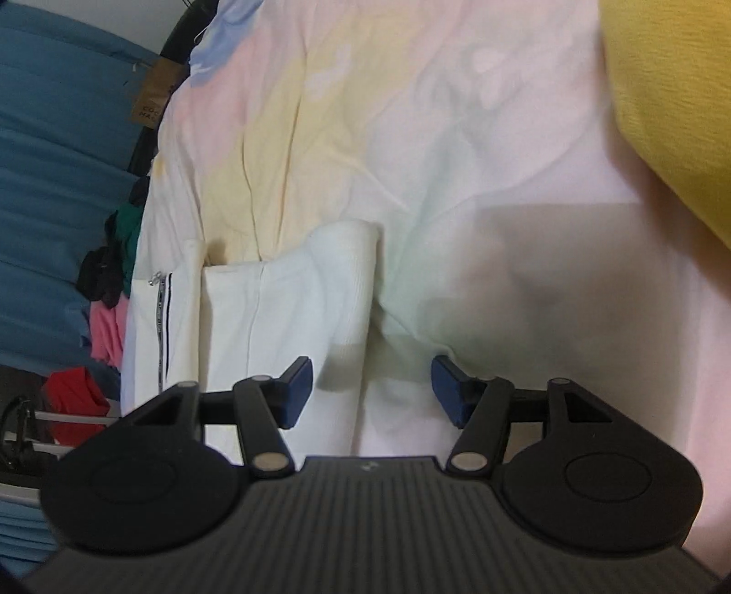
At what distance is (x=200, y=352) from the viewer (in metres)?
0.292

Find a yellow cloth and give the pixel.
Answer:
(670, 104)

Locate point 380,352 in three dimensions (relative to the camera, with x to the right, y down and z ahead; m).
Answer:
(0.005, 0.034, 0.178)

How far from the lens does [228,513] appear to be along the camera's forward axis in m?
0.043

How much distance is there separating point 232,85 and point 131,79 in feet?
4.665

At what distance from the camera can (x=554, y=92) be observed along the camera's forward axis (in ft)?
0.450

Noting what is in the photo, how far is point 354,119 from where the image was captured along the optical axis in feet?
0.786

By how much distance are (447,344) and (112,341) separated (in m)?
1.338

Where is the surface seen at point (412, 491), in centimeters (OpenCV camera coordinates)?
(0.7, 3.5, 5.1)

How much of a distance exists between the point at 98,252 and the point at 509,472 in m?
1.415

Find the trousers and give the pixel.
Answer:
(283, 315)

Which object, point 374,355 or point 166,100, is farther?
point 166,100

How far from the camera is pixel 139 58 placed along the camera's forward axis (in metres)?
1.090

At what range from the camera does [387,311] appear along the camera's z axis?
0.592ft

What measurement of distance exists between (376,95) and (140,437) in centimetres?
25.3

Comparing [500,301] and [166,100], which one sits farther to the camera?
[166,100]

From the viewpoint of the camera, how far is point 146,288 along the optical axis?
412 millimetres

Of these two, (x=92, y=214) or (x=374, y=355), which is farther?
(x=92, y=214)

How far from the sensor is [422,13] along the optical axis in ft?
0.662
